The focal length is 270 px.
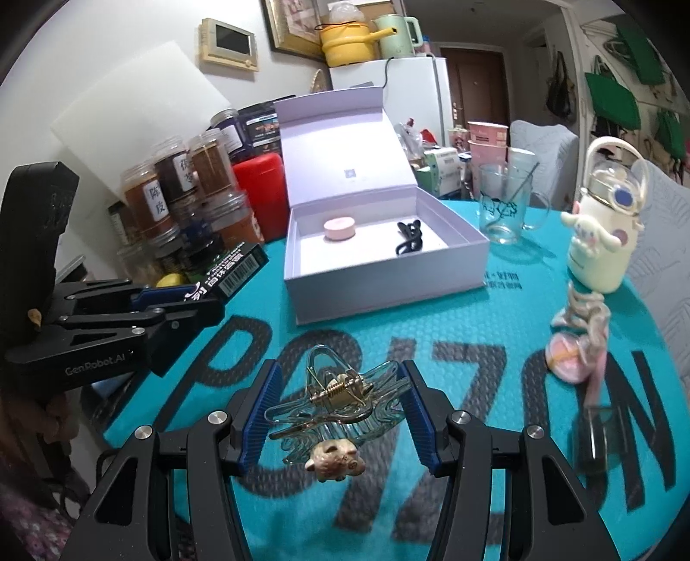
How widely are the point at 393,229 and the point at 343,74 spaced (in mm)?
962

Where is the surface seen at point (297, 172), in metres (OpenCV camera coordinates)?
(-0.074, -0.215, 0.431)

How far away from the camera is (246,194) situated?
0.385 meters

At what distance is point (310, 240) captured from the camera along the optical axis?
0.434 meters

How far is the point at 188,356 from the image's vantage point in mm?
265

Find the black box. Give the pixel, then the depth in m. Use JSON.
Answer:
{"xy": [235, 270], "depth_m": 0.170}

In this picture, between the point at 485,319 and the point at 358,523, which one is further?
the point at 485,319

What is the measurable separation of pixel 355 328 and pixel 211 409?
0.527 ft

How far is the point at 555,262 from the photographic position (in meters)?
0.288

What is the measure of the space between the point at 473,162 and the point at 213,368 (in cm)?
58.2

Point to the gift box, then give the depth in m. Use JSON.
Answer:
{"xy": [388, 285], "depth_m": 0.263}

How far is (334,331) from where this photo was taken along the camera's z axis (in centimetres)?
26.5

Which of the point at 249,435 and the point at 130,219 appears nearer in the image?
the point at 249,435

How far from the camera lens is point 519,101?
2096 mm

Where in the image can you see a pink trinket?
[574,341]

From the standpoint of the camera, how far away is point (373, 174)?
424 mm

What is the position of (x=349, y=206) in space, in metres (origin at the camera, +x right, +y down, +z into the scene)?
(0.017, -0.147, 0.430)

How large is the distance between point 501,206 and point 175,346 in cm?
40.1

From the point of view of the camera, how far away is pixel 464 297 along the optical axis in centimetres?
26.8

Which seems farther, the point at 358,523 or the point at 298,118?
the point at 298,118

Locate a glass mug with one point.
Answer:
[505,207]

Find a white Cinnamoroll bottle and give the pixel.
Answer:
(600,233)
